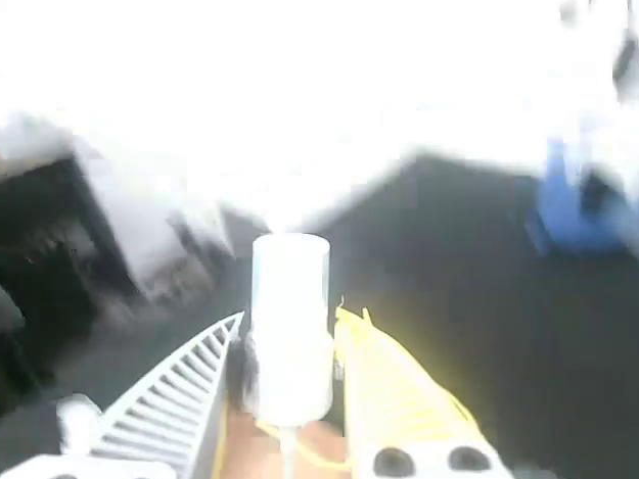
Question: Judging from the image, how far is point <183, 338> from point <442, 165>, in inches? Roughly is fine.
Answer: Around 20 inches

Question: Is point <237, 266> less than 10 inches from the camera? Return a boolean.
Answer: False

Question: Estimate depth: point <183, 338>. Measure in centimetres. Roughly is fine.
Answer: Around 53 centimetres

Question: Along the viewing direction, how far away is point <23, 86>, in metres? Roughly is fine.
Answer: Around 1.55 metres

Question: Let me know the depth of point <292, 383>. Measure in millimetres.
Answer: Around 116 millimetres

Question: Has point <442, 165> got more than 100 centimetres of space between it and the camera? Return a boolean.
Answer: False

